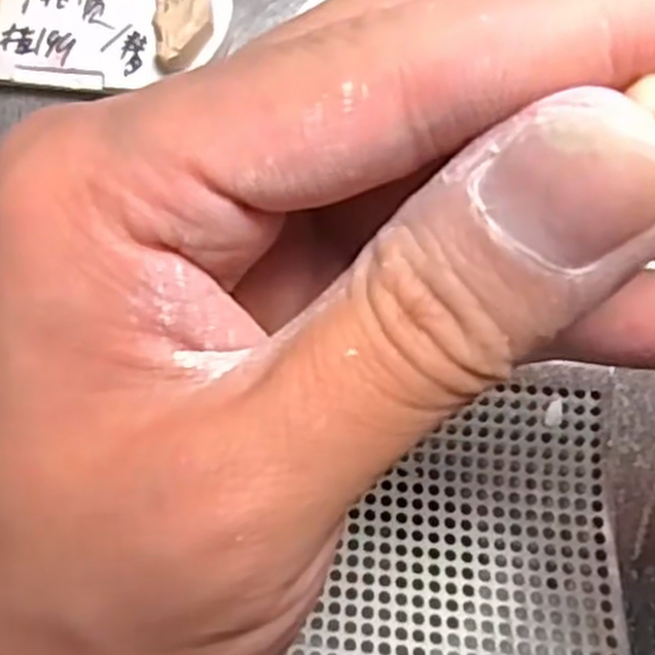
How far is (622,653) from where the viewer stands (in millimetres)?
182

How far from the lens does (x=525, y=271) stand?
86 mm

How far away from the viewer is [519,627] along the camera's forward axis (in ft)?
0.60

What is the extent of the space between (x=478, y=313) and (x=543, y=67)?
0.082ft

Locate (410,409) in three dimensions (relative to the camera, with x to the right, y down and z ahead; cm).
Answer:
(0.8, 0.9, 9.1)

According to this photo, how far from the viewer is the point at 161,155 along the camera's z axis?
8.6 centimetres

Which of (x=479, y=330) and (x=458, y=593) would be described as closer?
(x=479, y=330)

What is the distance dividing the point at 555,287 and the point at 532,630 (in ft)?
0.39

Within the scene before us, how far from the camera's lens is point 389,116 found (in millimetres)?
82

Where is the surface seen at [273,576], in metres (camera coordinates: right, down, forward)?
(-0.006, 0.027, 0.090)

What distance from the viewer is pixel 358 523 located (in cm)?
19.0

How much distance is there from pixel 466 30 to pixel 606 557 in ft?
0.47

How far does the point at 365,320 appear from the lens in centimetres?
8.9

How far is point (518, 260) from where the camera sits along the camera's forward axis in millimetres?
86

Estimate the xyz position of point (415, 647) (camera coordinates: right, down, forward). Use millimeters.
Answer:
(17, 66, 179)

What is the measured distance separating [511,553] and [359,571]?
0.03 m

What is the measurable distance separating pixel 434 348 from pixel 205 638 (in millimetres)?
40

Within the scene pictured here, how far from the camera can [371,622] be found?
0.18 meters

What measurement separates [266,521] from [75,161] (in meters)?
0.04
